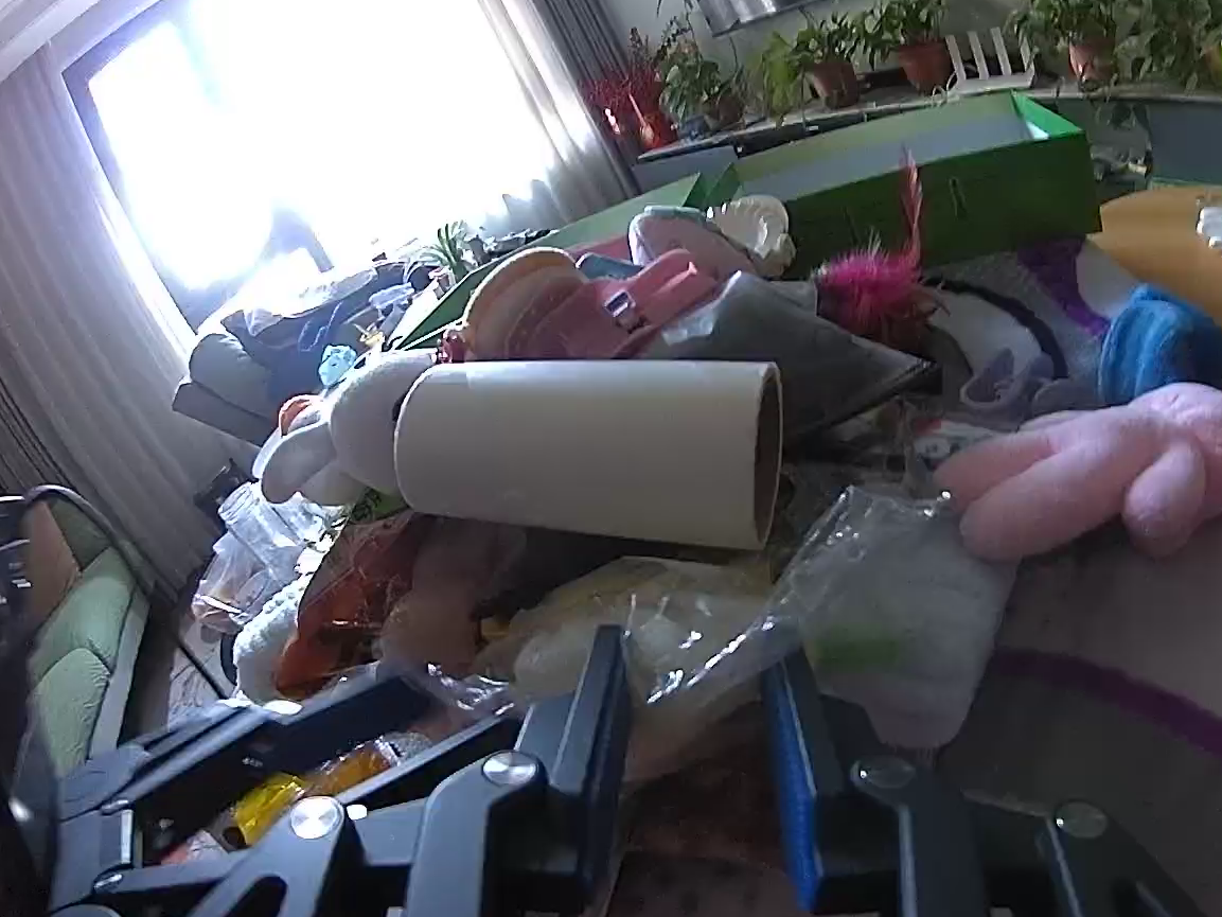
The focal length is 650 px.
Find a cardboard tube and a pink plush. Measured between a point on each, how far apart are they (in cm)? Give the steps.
Cardboard tube: pixel (621, 448), depth ≈ 14.3 cm
Pink plush: pixel (1163, 463), depth ≈ 14.0 cm
Offset in the image plane ≈ 13.9 cm
Depth offset = 14.3 - 14.0 = 0.3 cm
Straight-line distance = sqrt(offset in the image plane^2 + depth offset^2) = sqrt(13.9^2 + 0.3^2) = 13.9 cm
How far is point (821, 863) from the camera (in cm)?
6.7
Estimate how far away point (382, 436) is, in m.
0.216
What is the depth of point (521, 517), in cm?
16.1
